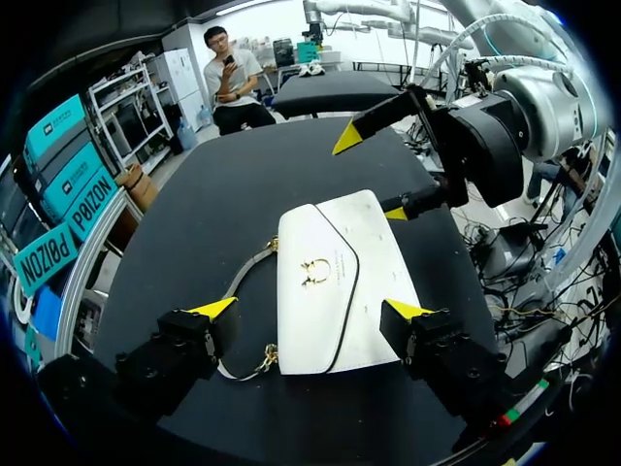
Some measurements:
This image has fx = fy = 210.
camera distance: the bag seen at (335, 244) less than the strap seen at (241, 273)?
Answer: yes
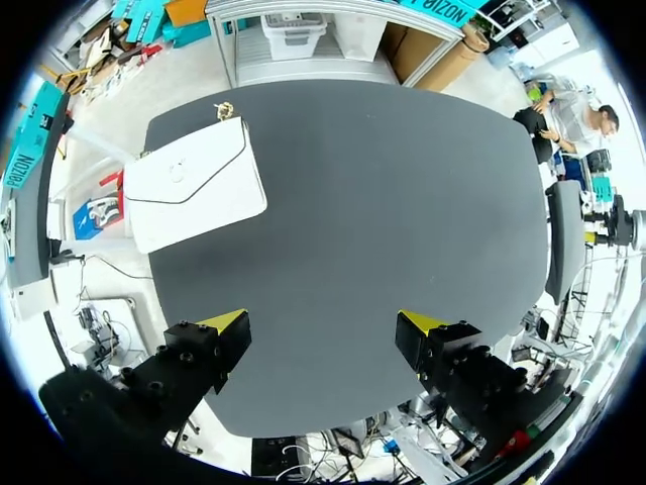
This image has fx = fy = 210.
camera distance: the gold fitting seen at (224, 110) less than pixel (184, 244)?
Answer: yes
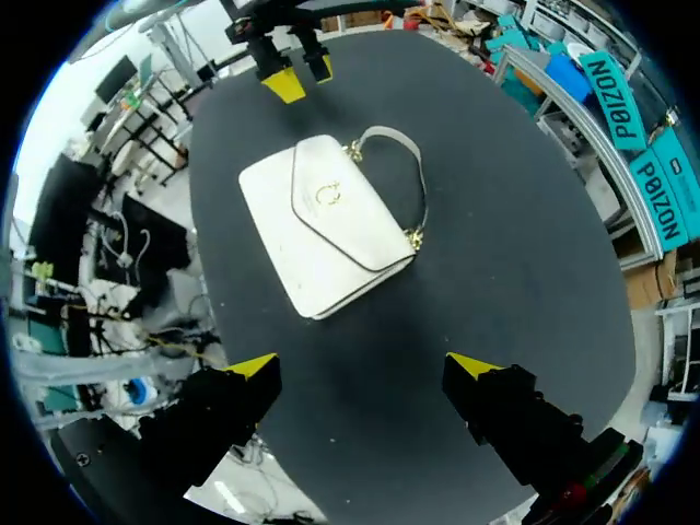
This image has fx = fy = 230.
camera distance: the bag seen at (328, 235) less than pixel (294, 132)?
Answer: yes
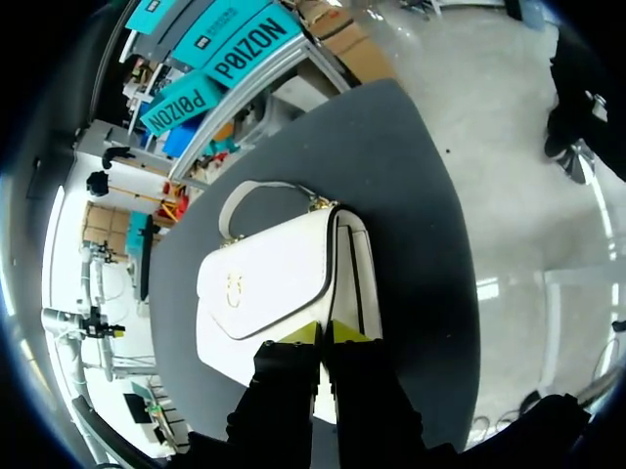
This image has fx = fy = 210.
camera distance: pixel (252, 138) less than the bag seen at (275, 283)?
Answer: no
